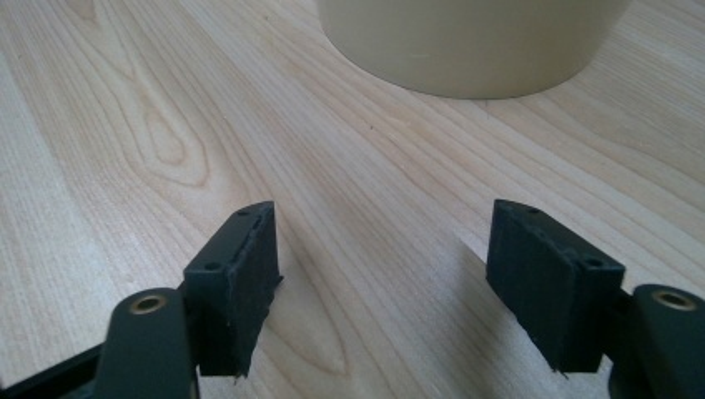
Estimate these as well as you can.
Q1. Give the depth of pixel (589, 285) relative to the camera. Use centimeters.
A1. 6.1

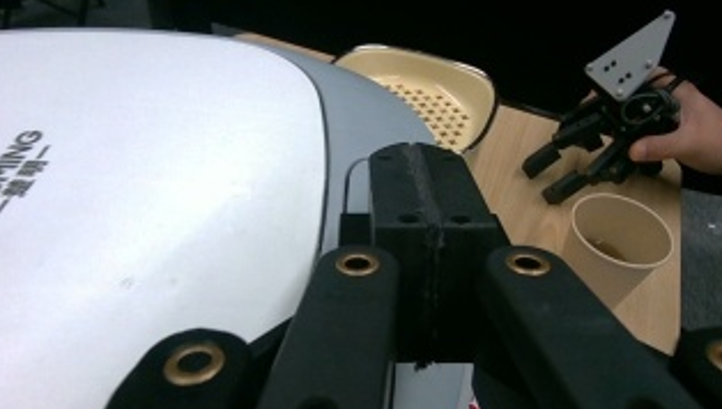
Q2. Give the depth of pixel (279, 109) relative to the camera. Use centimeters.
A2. 15.3

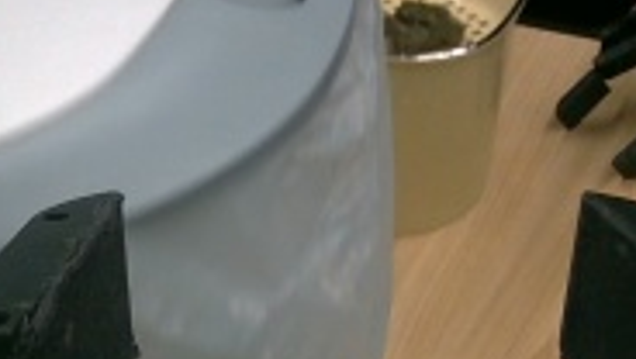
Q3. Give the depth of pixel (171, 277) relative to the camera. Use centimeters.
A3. 13.2

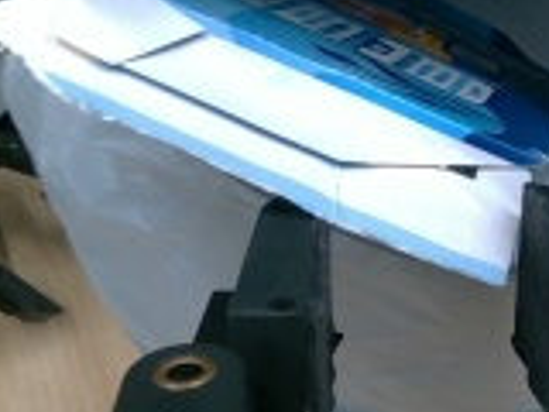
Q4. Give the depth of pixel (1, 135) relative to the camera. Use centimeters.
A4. 38.6

